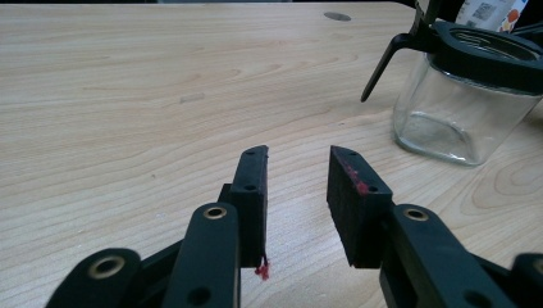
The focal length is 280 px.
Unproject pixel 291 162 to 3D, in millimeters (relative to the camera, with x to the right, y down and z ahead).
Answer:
(14, 6, 196)

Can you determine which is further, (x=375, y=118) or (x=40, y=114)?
(x=375, y=118)

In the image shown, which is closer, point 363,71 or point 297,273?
point 297,273

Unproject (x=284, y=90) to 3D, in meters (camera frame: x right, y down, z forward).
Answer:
(0.013, -0.062, 0.271)

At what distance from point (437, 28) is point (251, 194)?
0.646 feet

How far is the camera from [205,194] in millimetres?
167

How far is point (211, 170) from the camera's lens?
0.182 m

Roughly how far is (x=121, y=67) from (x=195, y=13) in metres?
0.191

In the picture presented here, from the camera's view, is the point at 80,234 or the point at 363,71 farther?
the point at 363,71

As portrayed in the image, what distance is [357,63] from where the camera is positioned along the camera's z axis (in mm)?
344

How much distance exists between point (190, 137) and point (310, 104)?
0.116 meters

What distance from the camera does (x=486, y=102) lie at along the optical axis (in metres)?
0.182

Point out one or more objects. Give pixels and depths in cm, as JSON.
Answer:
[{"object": "jar", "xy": [468, 104], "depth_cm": 18.7}]

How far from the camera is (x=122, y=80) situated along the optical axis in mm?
248

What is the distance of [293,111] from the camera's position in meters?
0.246

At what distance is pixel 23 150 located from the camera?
17.3 centimetres

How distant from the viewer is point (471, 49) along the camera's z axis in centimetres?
17.1

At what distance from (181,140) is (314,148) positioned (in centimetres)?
9.8
